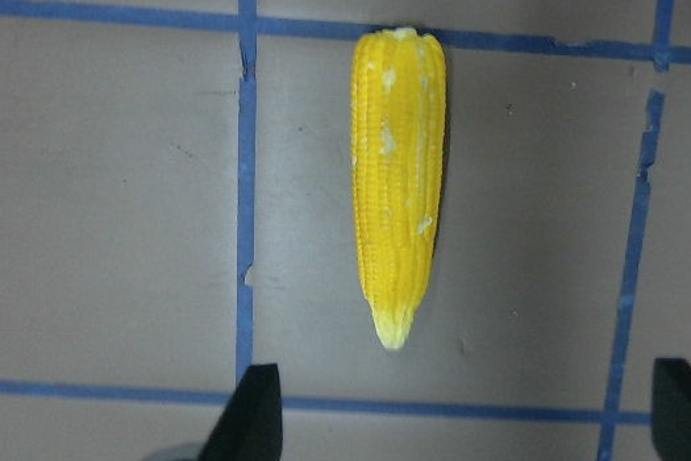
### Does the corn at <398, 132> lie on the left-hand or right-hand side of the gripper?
left

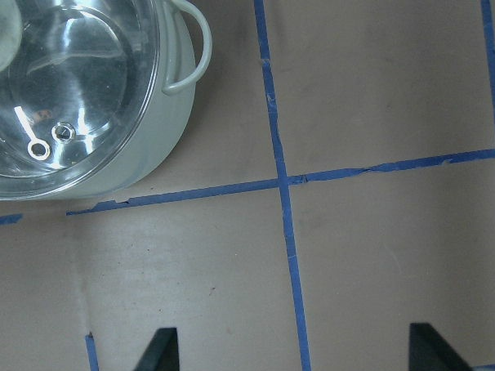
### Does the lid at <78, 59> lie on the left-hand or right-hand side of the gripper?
left

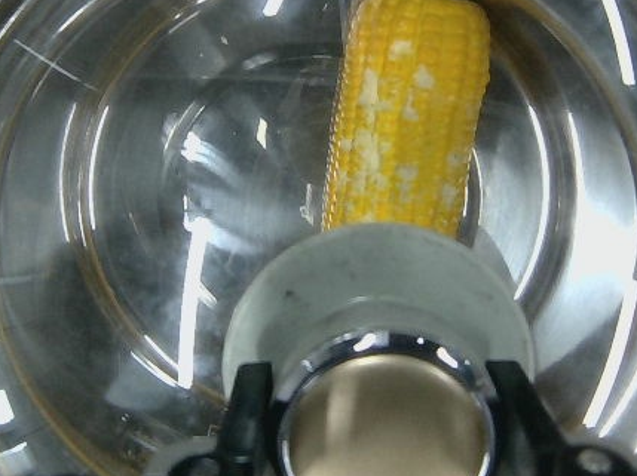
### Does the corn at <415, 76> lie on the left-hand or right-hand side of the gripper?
right

